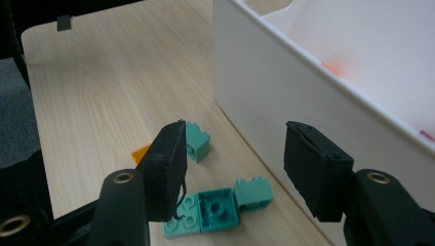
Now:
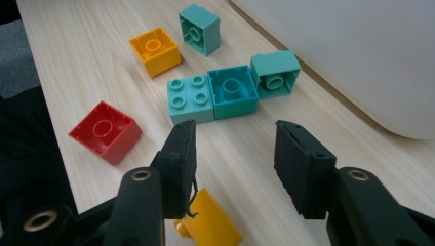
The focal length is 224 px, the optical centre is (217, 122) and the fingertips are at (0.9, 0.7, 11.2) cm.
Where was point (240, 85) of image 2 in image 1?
[223, 207]
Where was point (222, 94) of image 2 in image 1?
[208, 213]
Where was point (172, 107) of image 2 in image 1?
[166, 229]
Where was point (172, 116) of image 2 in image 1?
[166, 235]
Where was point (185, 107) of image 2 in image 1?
[176, 228]
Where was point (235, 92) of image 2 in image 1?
[218, 215]
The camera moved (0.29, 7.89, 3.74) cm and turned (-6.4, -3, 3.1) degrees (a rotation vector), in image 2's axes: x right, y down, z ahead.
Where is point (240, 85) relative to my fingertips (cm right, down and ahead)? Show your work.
Match in image 1: (223, 207)
Lens distortion: small
With the camera's turn undone = (223, 207) rotated by (6.4, 3, -3.1) degrees = (238, 179)
Parallax in y = 179 - 85 = 94 px
Pixels from centre = 179 - 122 = 57 px
Depth = (focal length × move down - pixels from centre × move ahead) / parallax = (224 × 7.89 - 57 × 3.74) / 94 = (1767.36 - 213.18) / 94 = 1554.18 / 94 = 16.5 cm
Right of the camera = (x - centre x) × depth / focal length = (240 - 217) × 16.5 / 224 = 1.7 cm
Down from the camera = (y - centre y) × depth / focal length = (85 - 122) × 16.5 / 224 = -2.7 cm
From the fingertips = (right, down, depth) - fingertips = (1.7, -2.7, 16.5) - (0.9, 0.7, 11.2) = (0.8, -3.4, 5.3) cm
Between the fingers? no
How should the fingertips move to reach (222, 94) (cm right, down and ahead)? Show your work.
Match in image 1: (208, 213)
Lens distortion: small
With the camera's turn undone = (208, 213) rotated by (6.4, 3, -3.1) degrees = (224, 185)
Parallax in y = 185 - 94 = 91 px
Pixels from centre = 185 - 122 = 63 px
Depth = (focal length × move down - pixels from centre × move ahead) / parallax = (224 × 7.89 - 63 × 3.74) / 91 = (1767.36 - 235.62) / 91 = 1531.74 / 91 = 16.8 cm
Right of the camera = (x - centre x) × depth / focal length = (222 - 217) × 16.8 / 224 = 0.4 cm
Down from the camera = (y - centre y) × depth / focal length = (94 - 122) × 16.8 / 224 = -2.1 cm
From the fingertips = (right, down, depth) - fingertips = (0.4, -2.1, 16.8) - (0.9, 0.7, 11.2) = (-0.5, -2.8, 5.6) cm
Between the fingers? no
